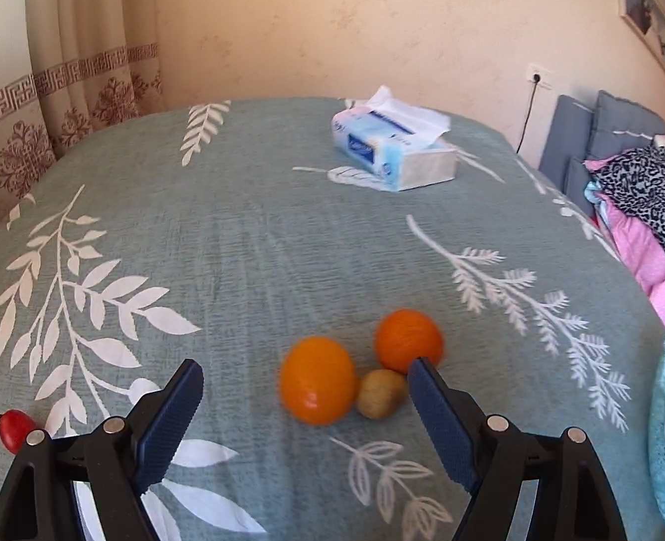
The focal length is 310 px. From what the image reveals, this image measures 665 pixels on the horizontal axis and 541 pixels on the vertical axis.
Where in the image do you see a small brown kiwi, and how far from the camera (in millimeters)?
(380, 394), 134 millimeters

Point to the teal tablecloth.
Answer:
[259,259]

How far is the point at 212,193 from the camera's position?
0.27 metres

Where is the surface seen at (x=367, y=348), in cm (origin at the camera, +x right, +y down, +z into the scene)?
(2.1, 4.6, 17.5)

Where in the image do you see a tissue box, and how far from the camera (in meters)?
[391,147], 0.275 meters

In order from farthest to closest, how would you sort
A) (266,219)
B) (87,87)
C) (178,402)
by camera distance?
1. (87,87)
2. (266,219)
3. (178,402)

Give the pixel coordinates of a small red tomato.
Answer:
(14,430)

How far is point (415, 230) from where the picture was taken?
25.4cm

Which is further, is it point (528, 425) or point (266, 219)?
point (266, 219)

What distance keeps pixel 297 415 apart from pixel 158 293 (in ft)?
0.42

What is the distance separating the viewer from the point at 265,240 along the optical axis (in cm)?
23.0

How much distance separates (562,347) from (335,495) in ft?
0.63

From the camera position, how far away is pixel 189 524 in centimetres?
9.4

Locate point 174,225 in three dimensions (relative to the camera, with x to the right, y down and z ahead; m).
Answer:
(-0.132, -0.039, 0.232)

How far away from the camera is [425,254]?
234mm

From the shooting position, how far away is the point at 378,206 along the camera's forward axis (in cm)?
27.1

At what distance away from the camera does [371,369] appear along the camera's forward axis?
16.5 cm

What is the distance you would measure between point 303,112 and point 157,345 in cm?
37.1

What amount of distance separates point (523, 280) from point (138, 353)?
29.5cm

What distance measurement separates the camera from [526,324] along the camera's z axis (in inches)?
7.65

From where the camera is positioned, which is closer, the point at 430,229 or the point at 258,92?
the point at 430,229
